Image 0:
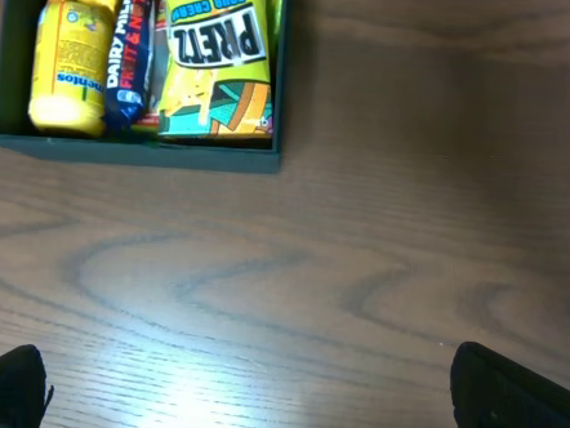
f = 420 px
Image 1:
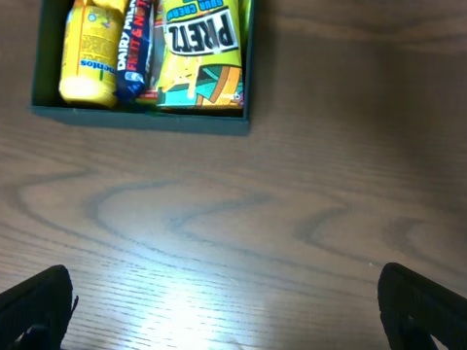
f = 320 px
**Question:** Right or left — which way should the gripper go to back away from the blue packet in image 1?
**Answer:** Right

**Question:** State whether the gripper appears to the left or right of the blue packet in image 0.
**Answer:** Right

